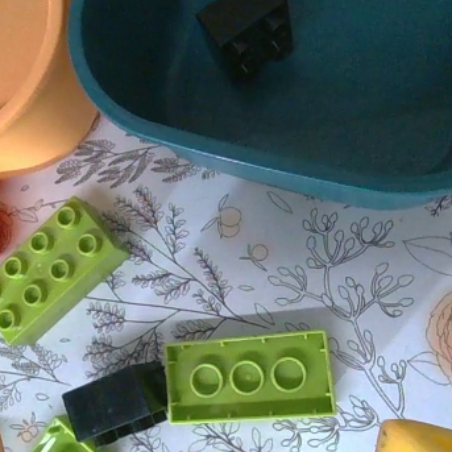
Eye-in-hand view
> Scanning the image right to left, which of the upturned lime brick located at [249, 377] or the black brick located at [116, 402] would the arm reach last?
the black brick
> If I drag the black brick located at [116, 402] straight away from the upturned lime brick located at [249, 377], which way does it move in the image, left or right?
left
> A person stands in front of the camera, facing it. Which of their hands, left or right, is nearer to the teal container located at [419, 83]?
left
